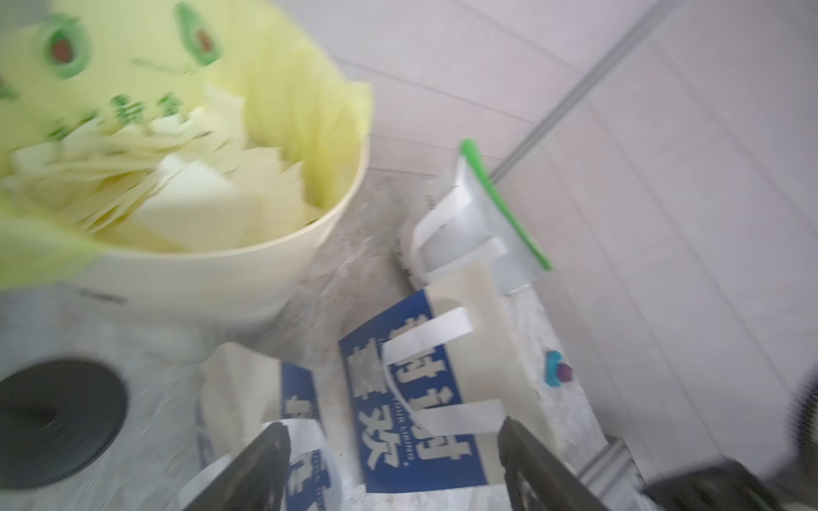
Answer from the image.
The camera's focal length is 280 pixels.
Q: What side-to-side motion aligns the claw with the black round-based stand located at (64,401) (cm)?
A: 33.3 centimetres left
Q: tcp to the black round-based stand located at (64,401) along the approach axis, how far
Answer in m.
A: 0.135 metres
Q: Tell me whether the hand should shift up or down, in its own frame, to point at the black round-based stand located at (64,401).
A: down
